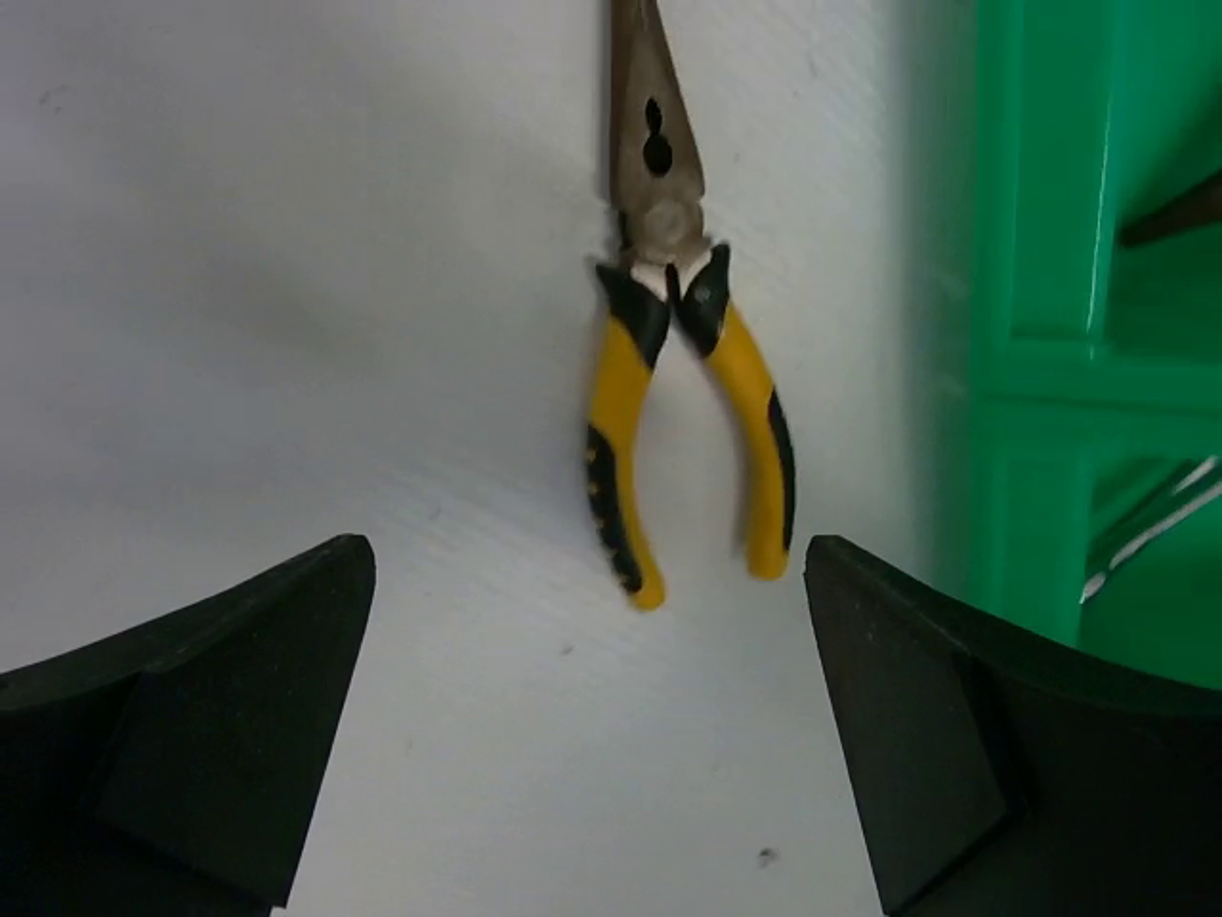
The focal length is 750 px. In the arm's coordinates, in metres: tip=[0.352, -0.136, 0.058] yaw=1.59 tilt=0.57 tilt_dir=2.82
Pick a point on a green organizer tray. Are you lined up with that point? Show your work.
Green organizer tray: at (1041, 287)
Spot straight below the gripper: (550, 458)
Gap right in the image ≈ 0.111 m
Gap up in the image ≈ 0.047 m
Image right, in the arm's axes = (cos(yaw), sin(yaw)) = (cos(1.59), sin(1.59)) = (-0.019, 1.000)
Image up, in the arm's axes = (-sin(yaw), cos(yaw)) = (-1.000, -0.019)
Move = gap right × image right + gap up × image up = 0.111 × (-0.019, 1.000) + 0.047 × (-1.000, -0.019) = (-0.049, 0.110) m
New position = tip + move = (0.352, -0.136) + (-0.049, 0.110) = (0.303, -0.026) m
Distance to move = √((-0.049)² + 0.110²) = 0.120 m
Lined up (within 0.02 m)? 0.120 ≥ 0.02, so no
